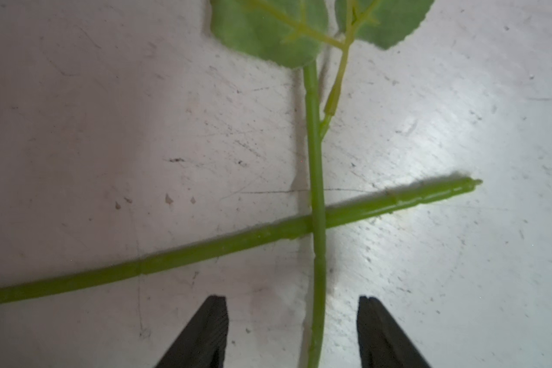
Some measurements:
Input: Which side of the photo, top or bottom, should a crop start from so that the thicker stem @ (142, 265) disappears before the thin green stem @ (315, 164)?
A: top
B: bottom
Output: B
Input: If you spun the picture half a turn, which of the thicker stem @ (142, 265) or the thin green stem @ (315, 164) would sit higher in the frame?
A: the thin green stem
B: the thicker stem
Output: B
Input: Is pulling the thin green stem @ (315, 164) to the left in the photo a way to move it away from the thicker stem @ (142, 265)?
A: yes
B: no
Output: B
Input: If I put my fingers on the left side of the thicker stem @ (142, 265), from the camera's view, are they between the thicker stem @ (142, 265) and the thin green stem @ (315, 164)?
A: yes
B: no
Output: B
